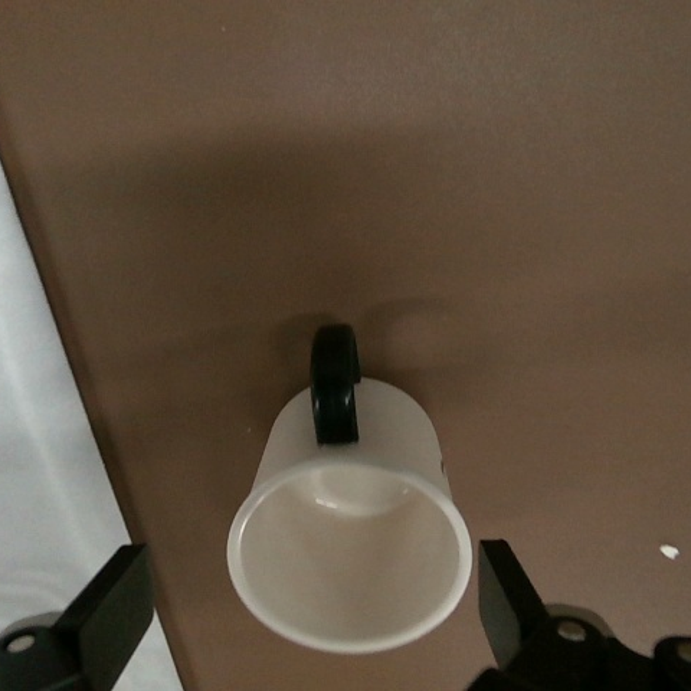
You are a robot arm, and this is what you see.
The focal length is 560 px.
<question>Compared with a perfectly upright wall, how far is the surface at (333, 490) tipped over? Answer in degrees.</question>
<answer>86</answer>
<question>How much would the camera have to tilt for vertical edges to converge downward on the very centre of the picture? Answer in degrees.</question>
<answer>21</answer>
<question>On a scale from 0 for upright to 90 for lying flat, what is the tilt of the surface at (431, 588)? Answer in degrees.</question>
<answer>1</answer>
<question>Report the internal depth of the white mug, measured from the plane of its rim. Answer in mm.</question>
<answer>79</answer>
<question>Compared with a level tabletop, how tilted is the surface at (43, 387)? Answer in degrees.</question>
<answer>0</answer>
